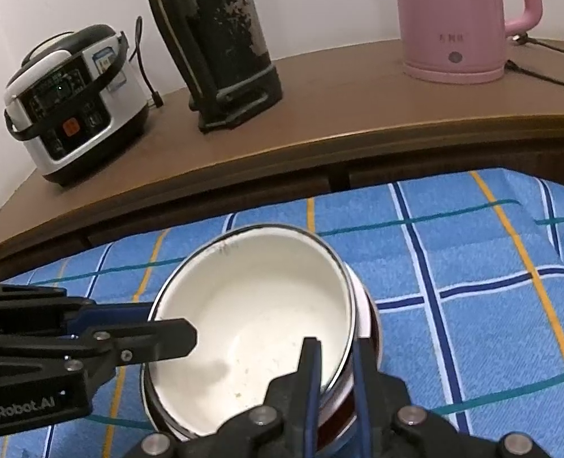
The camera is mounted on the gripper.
Comparing the spot at x=491, y=63 with the spot at x=280, y=49, the object at greater depth is the spot at x=280, y=49.
From the viewpoint, the spot at x=77, y=89 is farther than the spot at x=117, y=355 by approximately two hundred sixty-one millimetres.
Of the spot at x=326, y=93 and the spot at x=218, y=347, the more remote from the camera is the spot at x=326, y=93.
Relative to the camera, the spot at x=225, y=309 sits at a depth of one hundred eighty-six millimetres.
